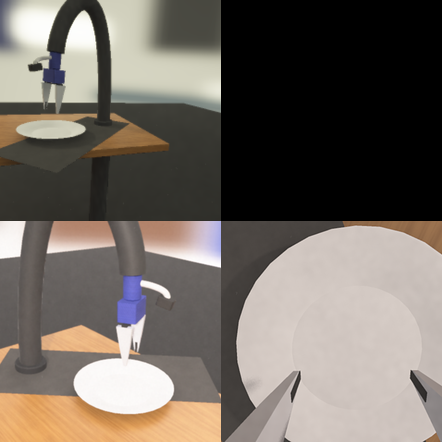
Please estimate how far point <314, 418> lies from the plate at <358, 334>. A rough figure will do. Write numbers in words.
Twelve centimetres
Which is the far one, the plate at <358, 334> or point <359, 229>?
The plate at <358, 334>
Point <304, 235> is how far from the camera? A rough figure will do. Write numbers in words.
Twenty-two centimetres
